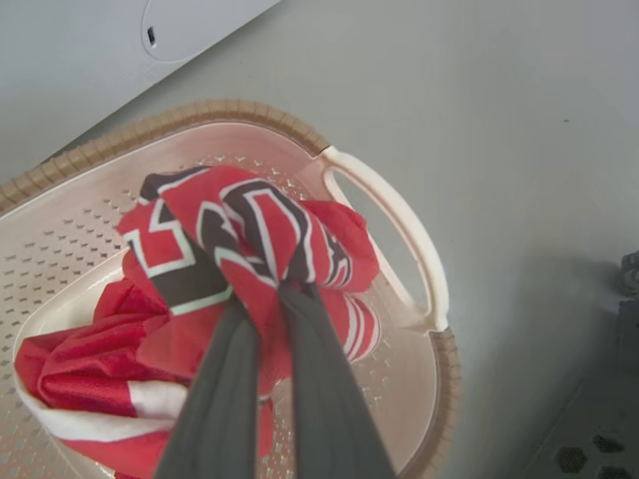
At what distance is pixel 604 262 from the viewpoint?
1.496 feet

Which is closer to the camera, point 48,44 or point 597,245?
point 48,44

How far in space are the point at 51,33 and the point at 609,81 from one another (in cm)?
63.7

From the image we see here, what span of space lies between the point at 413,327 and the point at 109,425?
0.183 metres

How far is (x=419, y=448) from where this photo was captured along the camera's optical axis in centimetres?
18.7

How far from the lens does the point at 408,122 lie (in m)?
0.386

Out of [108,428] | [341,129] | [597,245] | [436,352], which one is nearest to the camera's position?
[108,428]

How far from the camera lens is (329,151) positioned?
7.78 inches

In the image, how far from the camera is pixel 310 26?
361mm

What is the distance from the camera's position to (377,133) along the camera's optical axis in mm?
375

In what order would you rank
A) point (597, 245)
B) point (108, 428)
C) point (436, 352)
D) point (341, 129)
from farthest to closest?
point (597, 245)
point (341, 129)
point (436, 352)
point (108, 428)

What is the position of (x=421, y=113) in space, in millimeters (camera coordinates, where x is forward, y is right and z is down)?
(391, 116, -146)

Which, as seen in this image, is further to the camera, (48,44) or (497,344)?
(497,344)

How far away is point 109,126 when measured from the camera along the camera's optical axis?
0.287 meters

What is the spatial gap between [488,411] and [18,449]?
0.450 m

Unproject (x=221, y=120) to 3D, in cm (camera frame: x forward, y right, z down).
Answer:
(18.5, -5.7, -7.0)

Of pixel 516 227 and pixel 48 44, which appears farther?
pixel 516 227

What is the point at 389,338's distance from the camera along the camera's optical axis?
238mm

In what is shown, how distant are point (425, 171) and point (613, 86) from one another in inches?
12.81

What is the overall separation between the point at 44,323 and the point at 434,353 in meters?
0.313

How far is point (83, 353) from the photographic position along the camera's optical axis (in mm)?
175

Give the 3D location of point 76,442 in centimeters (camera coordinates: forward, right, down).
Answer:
(15.7, -12.6, 10.7)

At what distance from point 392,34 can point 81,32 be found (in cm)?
33.0
